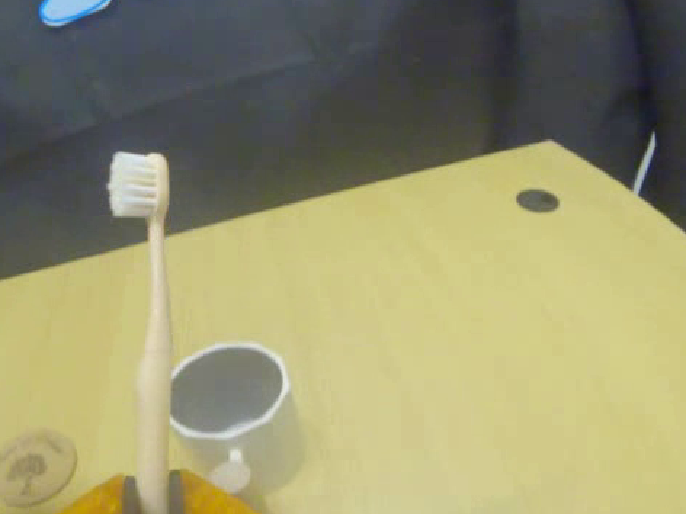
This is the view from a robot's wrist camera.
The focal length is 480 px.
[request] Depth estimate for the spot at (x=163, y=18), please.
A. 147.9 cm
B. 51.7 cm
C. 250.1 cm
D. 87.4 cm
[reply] B
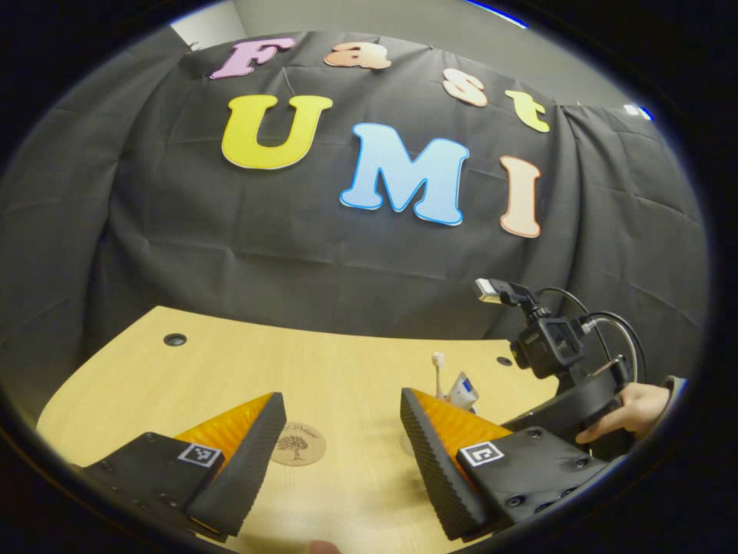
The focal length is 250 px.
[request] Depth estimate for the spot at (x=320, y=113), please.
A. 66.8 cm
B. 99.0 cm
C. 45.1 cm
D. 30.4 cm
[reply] A
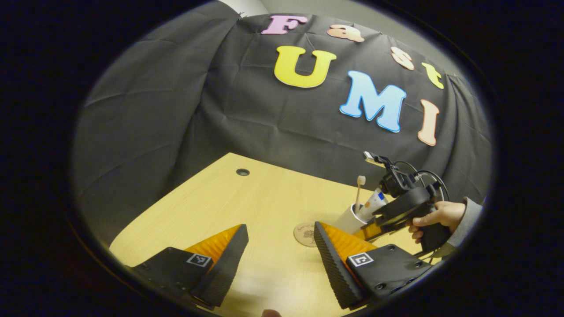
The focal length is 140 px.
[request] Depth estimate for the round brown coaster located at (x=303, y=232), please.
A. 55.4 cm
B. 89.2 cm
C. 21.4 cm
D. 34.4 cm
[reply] D
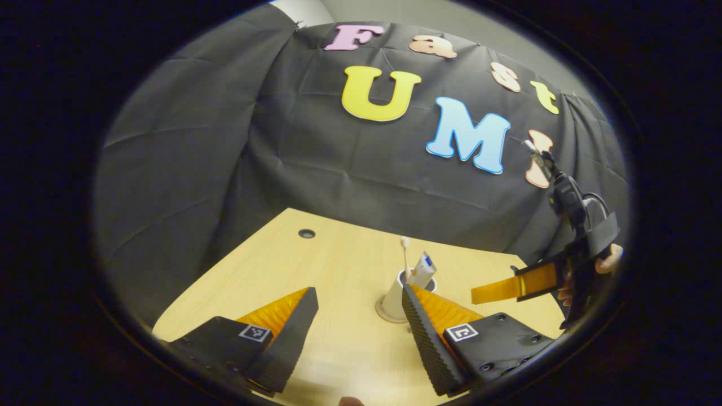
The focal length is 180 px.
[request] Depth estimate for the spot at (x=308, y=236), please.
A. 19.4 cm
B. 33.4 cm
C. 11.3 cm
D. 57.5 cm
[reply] D
